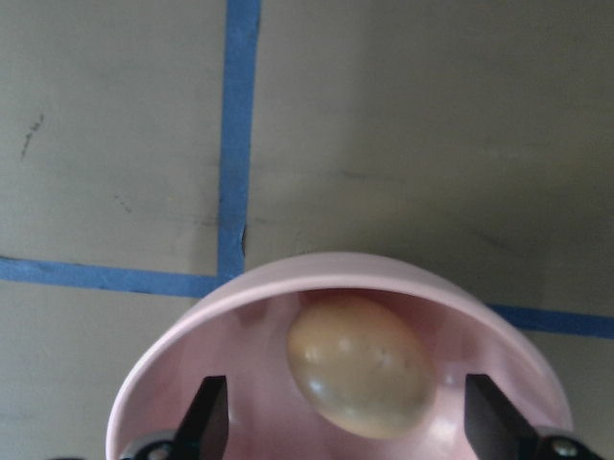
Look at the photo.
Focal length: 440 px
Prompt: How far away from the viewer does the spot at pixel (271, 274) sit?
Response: 123 millimetres

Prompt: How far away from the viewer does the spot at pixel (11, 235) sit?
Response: 163 millimetres

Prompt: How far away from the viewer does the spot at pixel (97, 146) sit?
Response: 151 millimetres

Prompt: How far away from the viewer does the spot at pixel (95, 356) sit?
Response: 181 millimetres

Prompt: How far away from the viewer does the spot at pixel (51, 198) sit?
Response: 158 millimetres

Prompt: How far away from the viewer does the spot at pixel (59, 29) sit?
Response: 138 millimetres

